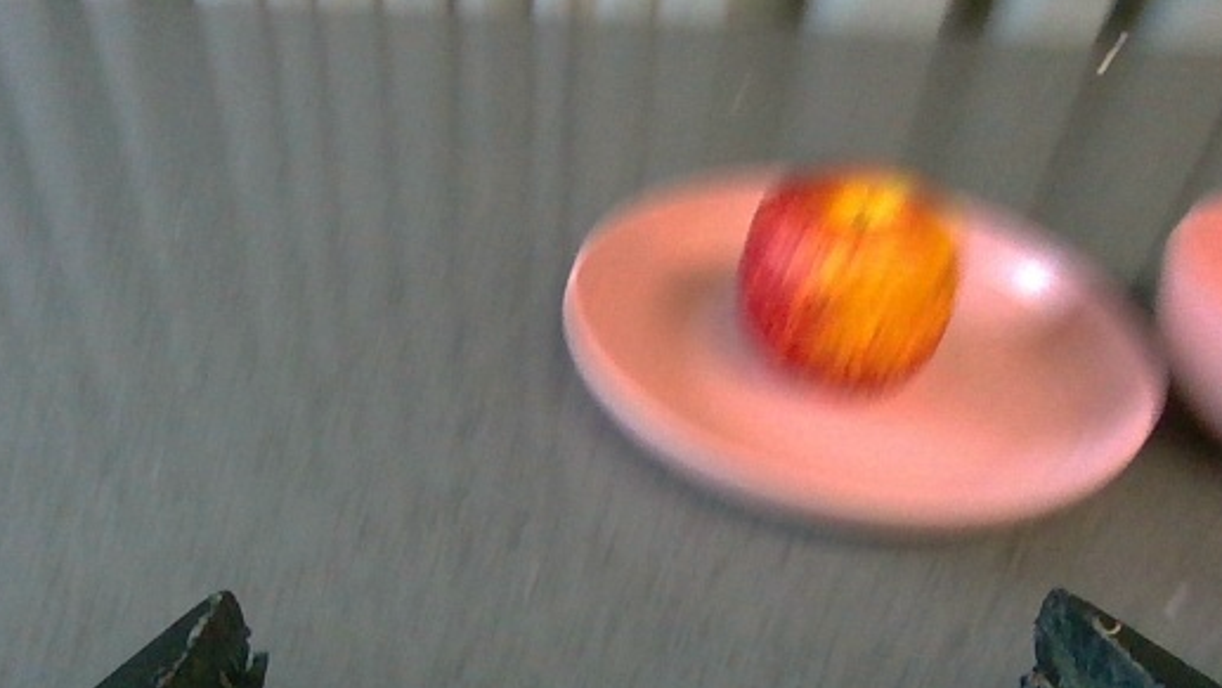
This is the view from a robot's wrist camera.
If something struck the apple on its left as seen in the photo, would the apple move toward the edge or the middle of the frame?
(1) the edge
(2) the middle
1
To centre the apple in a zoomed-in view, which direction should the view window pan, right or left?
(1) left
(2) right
2
